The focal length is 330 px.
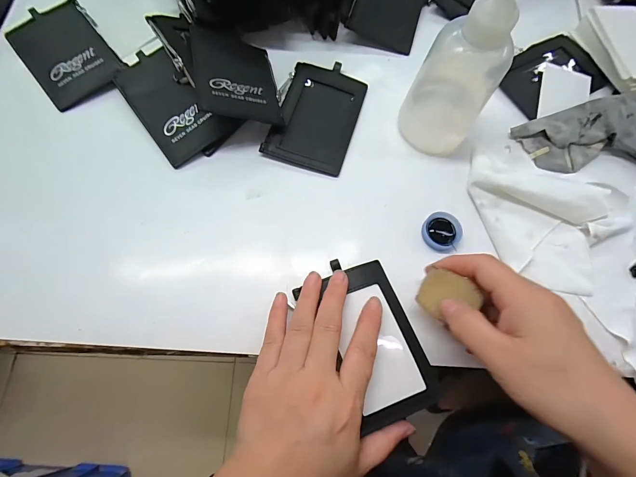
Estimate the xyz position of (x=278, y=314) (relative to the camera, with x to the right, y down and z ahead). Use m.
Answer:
(-0.027, 0.053, 0.232)

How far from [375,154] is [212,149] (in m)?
0.148

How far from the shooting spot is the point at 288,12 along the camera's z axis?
0.347 m

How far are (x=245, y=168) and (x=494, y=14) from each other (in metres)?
0.210

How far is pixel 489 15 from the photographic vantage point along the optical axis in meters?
0.210

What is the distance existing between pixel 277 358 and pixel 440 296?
11.9cm

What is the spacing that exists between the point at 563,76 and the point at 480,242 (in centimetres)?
21.5

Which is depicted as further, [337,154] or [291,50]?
[291,50]

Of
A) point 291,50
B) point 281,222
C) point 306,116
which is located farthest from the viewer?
point 291,50

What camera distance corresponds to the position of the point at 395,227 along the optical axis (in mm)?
284

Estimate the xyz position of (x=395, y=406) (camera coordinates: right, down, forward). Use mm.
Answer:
(52, 114, 226)

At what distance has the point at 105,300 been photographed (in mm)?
461

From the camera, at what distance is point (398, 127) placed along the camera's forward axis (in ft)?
1.042

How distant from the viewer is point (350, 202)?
288 millimetres

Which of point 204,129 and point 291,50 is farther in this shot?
point 291,50

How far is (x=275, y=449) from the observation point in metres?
0.182

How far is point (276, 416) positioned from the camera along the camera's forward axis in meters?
0.190

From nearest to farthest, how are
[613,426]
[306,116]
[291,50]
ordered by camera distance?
1. [613,426]
2. [306,116]
3. [291,50]

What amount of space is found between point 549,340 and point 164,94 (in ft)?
1.126

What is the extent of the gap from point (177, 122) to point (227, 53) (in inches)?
3.29

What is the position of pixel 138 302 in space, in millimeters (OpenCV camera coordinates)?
(-273, 98, 505)

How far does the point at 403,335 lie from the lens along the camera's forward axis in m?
0.243

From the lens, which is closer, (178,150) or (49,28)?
(178,150)
